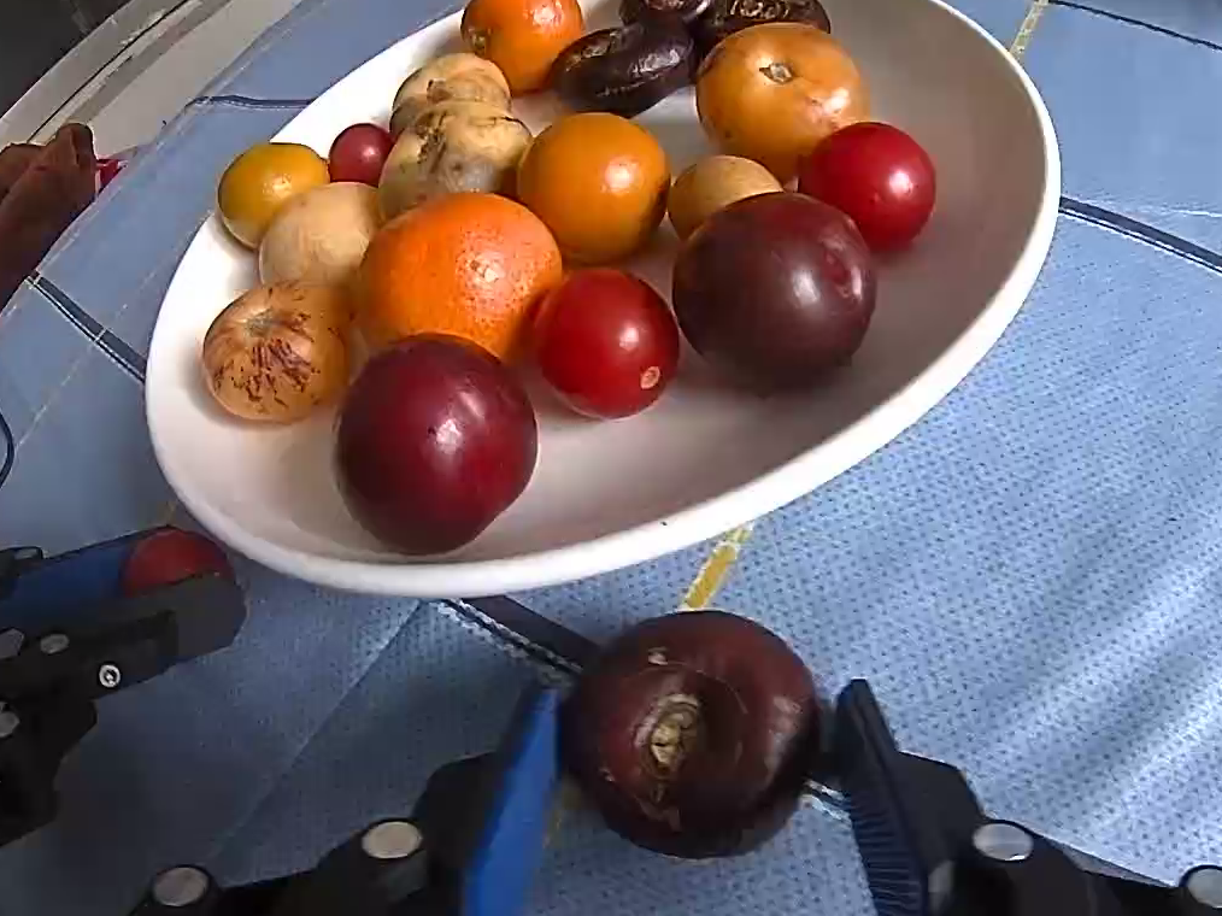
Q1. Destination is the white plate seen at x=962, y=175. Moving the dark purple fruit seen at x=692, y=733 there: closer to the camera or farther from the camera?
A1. farther

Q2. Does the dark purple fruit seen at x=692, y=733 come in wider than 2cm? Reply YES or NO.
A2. YES

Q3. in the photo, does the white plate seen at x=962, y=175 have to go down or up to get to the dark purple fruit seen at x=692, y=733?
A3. down

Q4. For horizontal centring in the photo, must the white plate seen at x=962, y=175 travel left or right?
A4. left

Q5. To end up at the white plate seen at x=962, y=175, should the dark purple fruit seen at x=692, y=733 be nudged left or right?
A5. right

